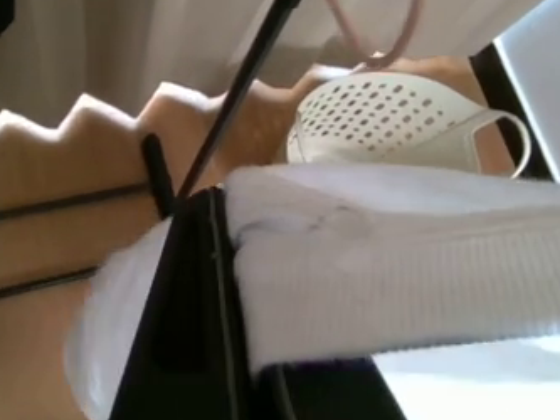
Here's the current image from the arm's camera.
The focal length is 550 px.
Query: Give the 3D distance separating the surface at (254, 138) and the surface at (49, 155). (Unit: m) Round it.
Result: The segment joining the surface at (254, 138) and the surface at (49, 155) has a length of 0.5 m.
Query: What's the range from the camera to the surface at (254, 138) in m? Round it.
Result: The surface at (254, 138) sits 1.4 m from the camera.
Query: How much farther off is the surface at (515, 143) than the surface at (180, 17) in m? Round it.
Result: In this image, the surface at (515, 143) is behind the surface at (180, 17) by roughly 0.5 m.
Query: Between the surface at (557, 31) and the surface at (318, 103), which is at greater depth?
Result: Checking the surface at (557, 31) against the surface at (318, 103), the farther from the camera turns out to be the surface at (557, 31).
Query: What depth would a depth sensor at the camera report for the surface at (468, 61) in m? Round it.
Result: The distance from the camera to the surface at (468, 61) comes out to 1.7 m.
